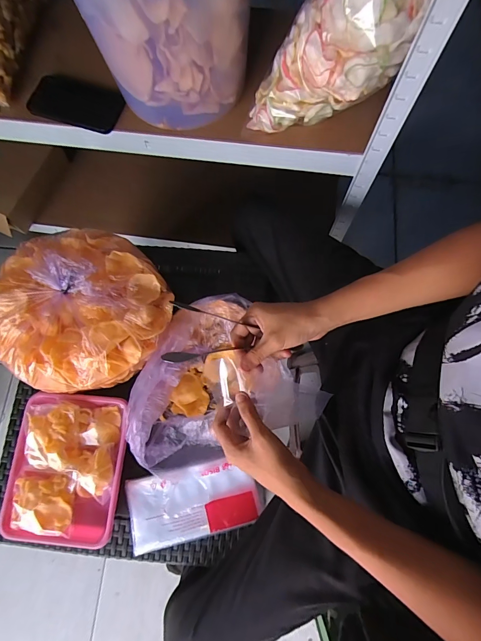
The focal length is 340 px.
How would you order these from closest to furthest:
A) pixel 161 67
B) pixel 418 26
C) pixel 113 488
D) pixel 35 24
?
pixel 418 26 < pixel 161 67 < pixel 113 488 < pixel 35 24

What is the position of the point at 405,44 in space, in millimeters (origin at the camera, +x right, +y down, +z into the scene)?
(184, -308, 375)

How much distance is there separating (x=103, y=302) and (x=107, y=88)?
0.363 metres

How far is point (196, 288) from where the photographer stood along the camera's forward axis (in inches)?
25.98

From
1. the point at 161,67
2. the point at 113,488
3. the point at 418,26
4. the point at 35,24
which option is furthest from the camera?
the point at 35,24

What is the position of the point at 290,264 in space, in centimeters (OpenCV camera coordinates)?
(8.2, -9.2, 55.1)

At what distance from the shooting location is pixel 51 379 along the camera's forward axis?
50.9 cm

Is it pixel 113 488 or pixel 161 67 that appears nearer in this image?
pixel 161 67

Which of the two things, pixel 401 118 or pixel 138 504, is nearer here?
pixel 401 118

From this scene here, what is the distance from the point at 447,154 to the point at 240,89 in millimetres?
1105

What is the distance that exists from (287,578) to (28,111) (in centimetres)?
81.2

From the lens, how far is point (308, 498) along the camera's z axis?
13.70 inches

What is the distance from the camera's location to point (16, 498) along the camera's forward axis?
0.518 m

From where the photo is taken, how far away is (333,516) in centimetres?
33.8

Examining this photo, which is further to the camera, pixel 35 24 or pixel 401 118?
pixel 35 24

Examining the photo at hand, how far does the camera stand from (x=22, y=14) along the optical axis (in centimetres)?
59.4

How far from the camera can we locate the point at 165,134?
1.849ft

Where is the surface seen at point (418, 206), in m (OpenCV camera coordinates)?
(0.633, -0.406, 1.194)

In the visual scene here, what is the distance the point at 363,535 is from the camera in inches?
12.91

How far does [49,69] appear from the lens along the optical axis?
592 millimetres

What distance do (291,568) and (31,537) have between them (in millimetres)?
390

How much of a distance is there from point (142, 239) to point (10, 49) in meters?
0.460

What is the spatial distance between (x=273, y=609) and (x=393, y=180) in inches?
49.98
